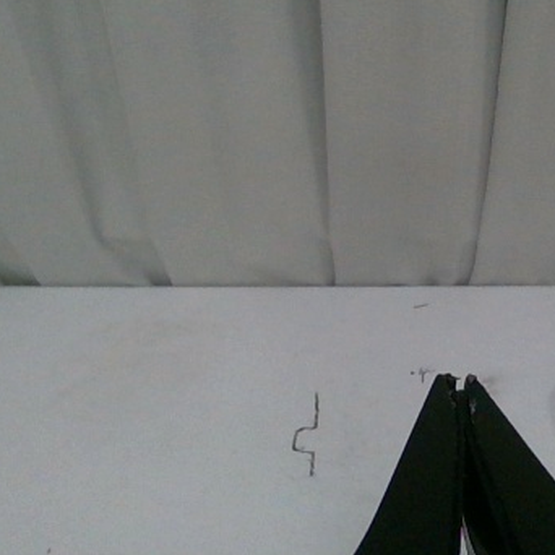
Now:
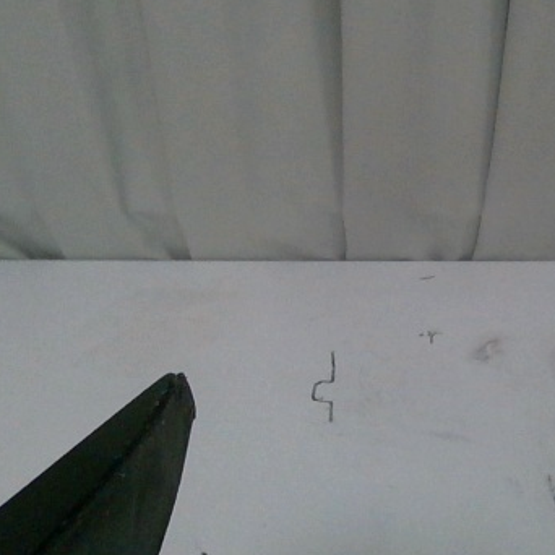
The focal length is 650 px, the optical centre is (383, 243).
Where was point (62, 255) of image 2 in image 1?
[36, 282]
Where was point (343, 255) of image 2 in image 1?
[331, 280]
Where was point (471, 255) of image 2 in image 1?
[468, 280]
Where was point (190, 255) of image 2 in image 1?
[170, 281]
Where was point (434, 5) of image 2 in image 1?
[422, 20]
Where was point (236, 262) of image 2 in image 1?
[218, 288]
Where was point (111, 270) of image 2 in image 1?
[87, 297]
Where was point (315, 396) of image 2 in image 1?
[296, 446]
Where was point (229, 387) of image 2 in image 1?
[204, 433]
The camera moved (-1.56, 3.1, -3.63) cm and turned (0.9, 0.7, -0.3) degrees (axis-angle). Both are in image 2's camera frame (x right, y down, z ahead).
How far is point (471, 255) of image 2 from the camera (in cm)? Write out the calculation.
Match in image 1: (468, 280)
Lens distortion: small
Without the rotation = (468, 280) rotated by (-0.9, -0.7, 0.3) degrees = (460, 291)
Shift in y = 291 - 255 = 36 px
Pixels from centre = 291 - 243 = 48 px
Depth = (focal length * move down - pixels from centre * move ahead) / shift = (650 * 3.1 - 48 * (-3.63)) / 36 = (2015 - (-174.24)) / 36 = 2189.24 / 36 = 60.8 cm
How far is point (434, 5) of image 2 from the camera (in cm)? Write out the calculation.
Match in image 1: (422, 20)
Lens distortion: small
Without the rotation = (422, 20) rotated by (-0.9, -0.7, 0.3) degrees = (415, 32)
Shift in y = 32 - 5 = 27 px
Pixels from centre = 32 - 243 = -211 px
Depth = (focal length * move down - pixels from centre * move ahead) / shift = (650 * 3.1 - (-211) * (-3.63)) / 27 = (2015 - 765.93) / 27 = 1249.07 / 27 = 46.3 cm
